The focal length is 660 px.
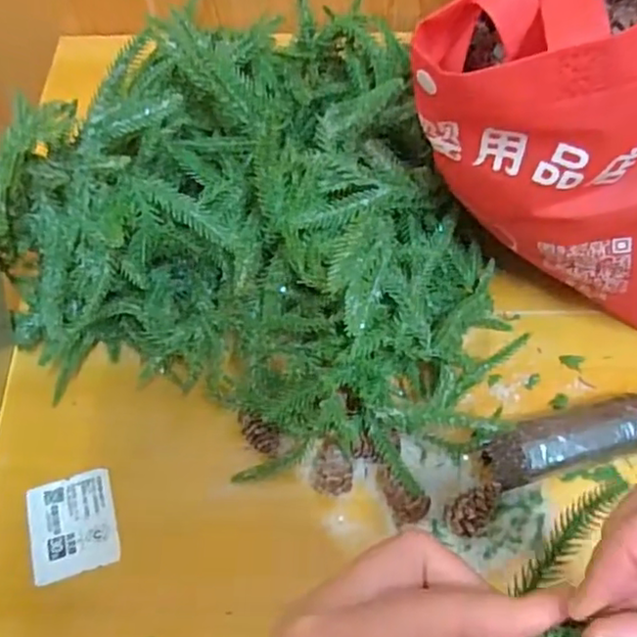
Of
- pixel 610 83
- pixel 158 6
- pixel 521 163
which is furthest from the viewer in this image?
pixel 158 6

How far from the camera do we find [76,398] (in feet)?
1.428

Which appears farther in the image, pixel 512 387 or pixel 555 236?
pixel 512 387

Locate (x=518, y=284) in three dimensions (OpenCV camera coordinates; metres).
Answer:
(0.141, -0.024, 0.460)

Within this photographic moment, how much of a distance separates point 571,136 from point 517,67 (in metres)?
0.050

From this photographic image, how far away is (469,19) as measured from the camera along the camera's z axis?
0.282m

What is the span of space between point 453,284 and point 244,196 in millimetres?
146

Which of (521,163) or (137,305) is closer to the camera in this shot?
(521,163)

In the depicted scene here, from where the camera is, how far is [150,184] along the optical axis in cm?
38.2

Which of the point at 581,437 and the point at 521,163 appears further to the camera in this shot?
the point at 581,437

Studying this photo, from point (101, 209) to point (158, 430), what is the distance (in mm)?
156

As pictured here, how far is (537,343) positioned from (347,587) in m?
0.286

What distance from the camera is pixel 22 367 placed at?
17.41 inches

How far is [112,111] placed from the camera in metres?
0.422

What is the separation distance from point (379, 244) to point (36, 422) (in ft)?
0.812

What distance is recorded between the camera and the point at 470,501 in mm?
355

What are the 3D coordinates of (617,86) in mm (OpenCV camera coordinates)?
(121, -94, 266)

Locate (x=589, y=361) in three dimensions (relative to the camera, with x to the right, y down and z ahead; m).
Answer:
(0.180, 0.029, 0.425)

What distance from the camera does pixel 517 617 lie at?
17.3 centimetres

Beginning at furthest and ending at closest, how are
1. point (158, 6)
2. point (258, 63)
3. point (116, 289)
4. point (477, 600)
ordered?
point (158, 6) → point (258, 63) → point (116, 289) → point (477, 600)

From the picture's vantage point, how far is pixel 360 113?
400 mm

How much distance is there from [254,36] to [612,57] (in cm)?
26.7

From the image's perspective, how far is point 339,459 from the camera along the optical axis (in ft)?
1.233
